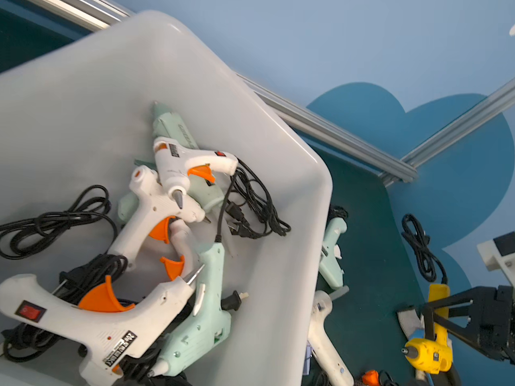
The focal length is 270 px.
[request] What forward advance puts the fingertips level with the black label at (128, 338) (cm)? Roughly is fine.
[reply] 10 centimeters forward.
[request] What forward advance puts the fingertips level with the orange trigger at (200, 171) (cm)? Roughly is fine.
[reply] 26 centimeters forward.
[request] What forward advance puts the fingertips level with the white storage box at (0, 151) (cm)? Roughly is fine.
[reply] 14 centimeters forward.
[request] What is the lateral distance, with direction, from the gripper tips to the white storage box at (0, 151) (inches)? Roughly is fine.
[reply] Something like 8 inches left.
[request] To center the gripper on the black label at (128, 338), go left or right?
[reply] Left, I think.
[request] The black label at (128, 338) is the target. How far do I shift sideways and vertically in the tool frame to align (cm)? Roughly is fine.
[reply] Move the gripper 12 centimeters left and 8 centimeters down.
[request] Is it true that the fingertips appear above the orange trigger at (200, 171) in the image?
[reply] No.
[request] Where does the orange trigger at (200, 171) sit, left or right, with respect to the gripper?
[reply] Looks like left.
